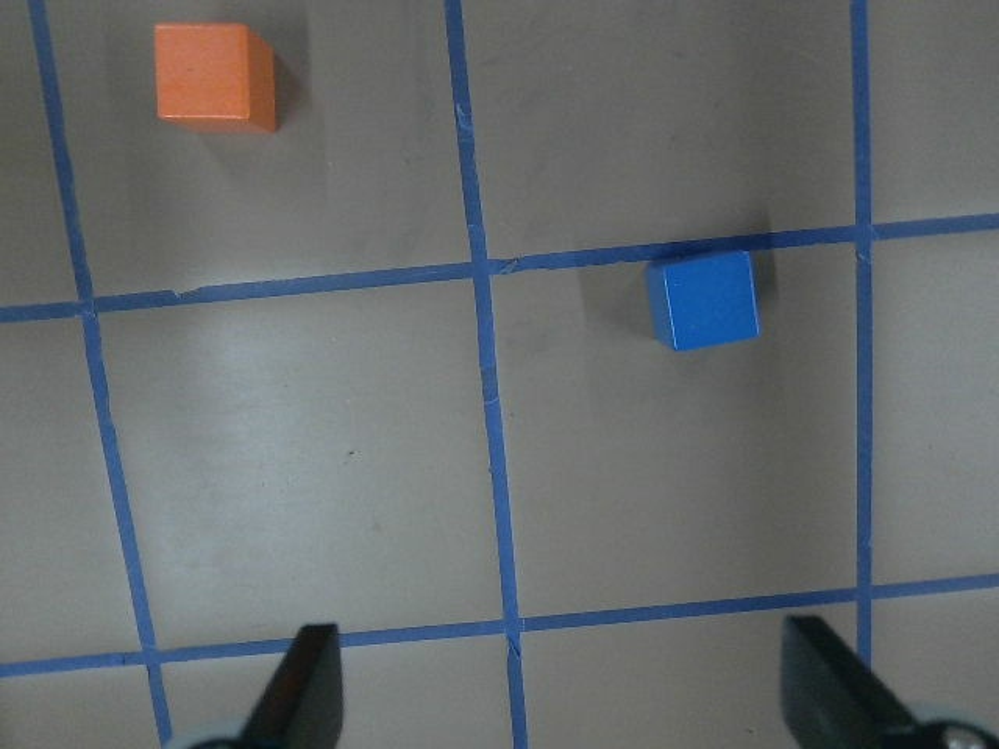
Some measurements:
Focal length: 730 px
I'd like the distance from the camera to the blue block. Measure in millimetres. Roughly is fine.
403
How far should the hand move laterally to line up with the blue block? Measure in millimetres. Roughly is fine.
right by 99
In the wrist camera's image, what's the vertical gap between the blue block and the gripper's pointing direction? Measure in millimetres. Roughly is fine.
up by 73
